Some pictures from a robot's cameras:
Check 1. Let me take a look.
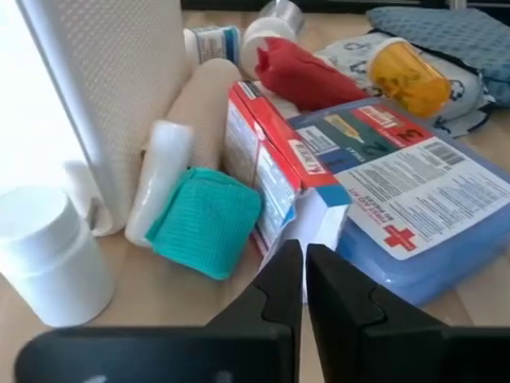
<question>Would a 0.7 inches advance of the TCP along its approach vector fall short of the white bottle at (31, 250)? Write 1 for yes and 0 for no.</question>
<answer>1</answer>
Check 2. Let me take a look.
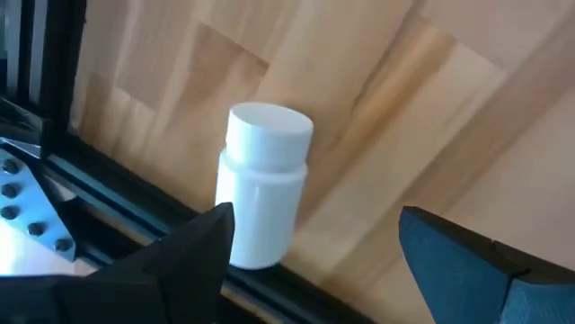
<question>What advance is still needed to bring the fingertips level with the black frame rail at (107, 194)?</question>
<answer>The forward distance from the fingertips along the approach axis to the black frame rail at (107, 194) is 2 inches.</answer>
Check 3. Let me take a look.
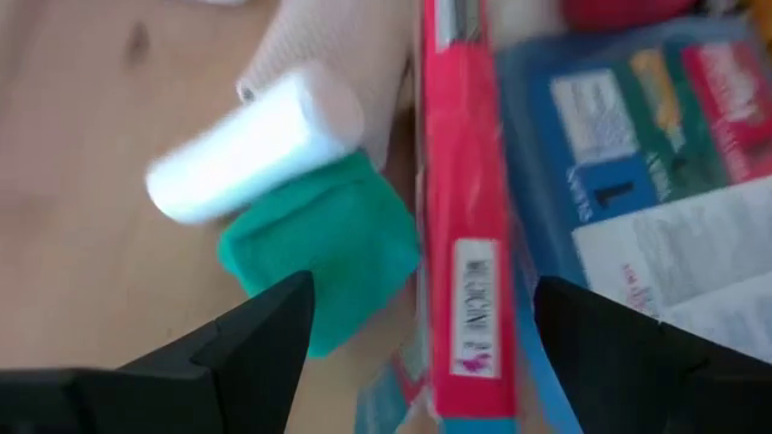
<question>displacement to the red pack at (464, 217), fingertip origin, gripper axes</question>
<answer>The gripper-frame move from the fingertips to the red pack at (464, 217) is 0 inches right, 1 inch up and 0 inches back.</answer>
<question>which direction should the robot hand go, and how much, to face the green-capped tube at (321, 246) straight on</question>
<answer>The lateral and vertical move bringing the gripper in line with the green-capped tube at (321, 246) is 1 inch left and 0 inches up.</answer>
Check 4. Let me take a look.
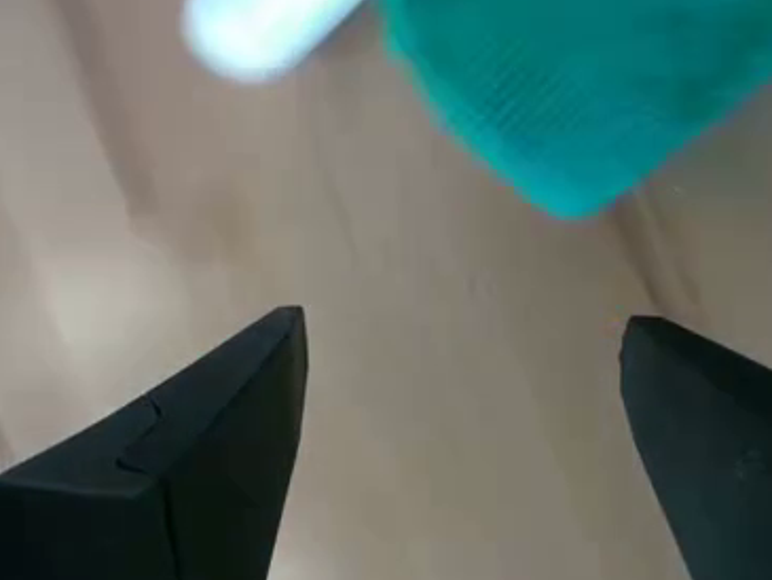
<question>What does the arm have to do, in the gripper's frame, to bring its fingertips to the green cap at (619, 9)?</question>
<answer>The displacement from the fingertips to the green cap at (619, 9) in the end-effector frame is 1 inch right, 2 inches up and 0 inches back.</answer>
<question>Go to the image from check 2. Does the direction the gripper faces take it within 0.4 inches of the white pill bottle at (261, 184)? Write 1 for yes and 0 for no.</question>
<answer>0</answer>
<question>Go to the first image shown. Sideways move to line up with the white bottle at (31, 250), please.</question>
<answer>Laterally, the white bottle at (31, 250) lies away from the gripper tips by 5 inches left.</answer>
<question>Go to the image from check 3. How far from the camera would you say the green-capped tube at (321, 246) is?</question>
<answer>The green-capped tube at (321, 246) sits 4 inches from the camera.</answer>
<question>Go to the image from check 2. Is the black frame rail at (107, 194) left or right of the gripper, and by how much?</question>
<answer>The left/right displacement of the black frame rail at (107, 194) relative to the tool tip is 5 inches left.</answer>
